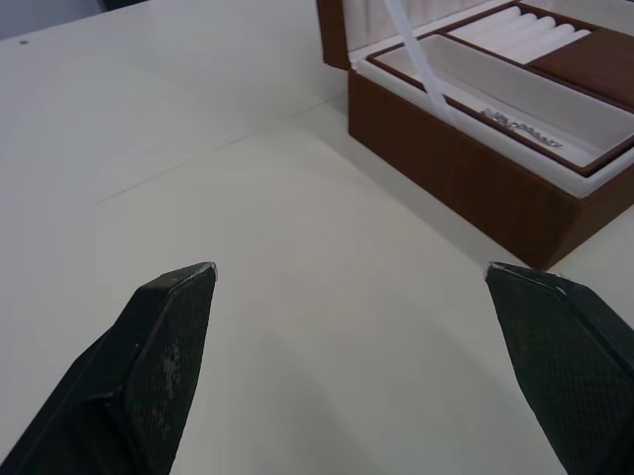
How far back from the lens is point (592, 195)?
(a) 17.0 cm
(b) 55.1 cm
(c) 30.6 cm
a
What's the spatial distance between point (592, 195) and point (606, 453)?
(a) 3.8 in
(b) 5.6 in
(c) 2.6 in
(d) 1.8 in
b
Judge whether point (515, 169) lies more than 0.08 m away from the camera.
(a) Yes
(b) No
a
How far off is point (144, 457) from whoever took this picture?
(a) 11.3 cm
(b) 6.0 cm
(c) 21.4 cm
b
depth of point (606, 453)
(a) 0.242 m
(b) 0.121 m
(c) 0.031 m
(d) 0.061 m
d
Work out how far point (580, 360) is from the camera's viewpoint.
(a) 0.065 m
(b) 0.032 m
a
